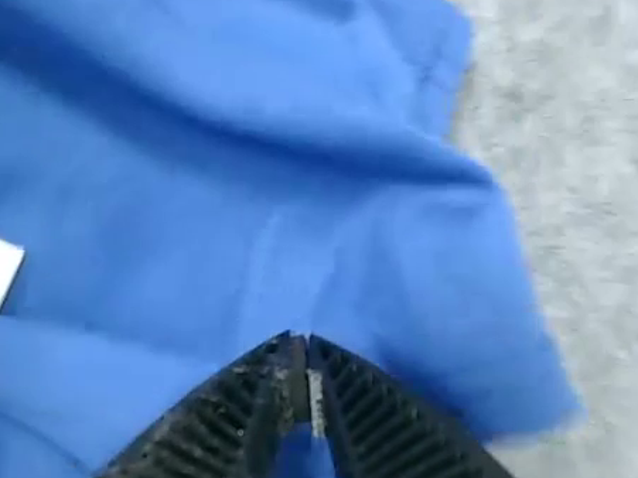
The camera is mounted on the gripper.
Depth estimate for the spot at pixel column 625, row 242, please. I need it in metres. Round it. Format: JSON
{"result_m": 0.18}
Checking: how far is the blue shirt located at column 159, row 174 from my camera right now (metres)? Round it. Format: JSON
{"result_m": 0.15}
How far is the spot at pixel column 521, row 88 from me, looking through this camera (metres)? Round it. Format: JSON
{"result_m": 0.17}
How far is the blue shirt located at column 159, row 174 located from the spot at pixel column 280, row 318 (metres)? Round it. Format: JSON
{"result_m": 0.04}
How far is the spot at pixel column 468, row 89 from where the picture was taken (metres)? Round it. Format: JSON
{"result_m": 0.17}
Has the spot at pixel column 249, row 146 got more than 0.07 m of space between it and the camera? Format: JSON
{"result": true}
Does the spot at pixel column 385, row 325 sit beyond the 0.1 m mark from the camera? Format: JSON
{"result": true}
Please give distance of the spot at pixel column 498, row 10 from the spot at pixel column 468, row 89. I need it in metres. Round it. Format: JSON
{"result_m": 0.02}
